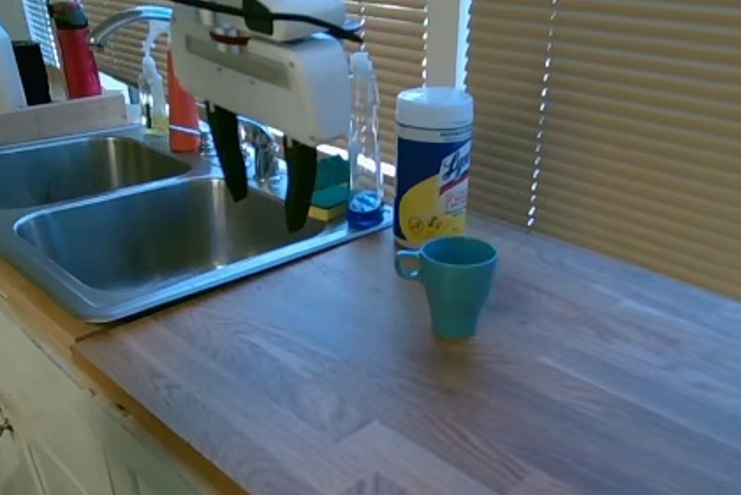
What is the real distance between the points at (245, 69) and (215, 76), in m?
0.048
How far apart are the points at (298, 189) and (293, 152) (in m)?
0.035
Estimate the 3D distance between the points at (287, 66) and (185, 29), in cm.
13.6
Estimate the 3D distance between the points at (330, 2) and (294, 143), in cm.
11.1
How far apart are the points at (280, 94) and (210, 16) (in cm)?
7.4
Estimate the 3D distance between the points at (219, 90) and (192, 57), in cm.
4.1
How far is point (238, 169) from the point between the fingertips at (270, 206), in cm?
4.8
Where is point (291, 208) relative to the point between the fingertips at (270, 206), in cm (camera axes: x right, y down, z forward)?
2.6, 1.1, -4.4
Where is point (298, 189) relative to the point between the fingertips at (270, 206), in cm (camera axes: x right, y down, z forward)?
3.3, -0.3, -5.8
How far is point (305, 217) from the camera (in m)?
0.628
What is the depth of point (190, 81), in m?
0.626
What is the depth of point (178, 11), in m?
0.591
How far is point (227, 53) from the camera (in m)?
0.571
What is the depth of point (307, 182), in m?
0.601
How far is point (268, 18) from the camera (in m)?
0.488
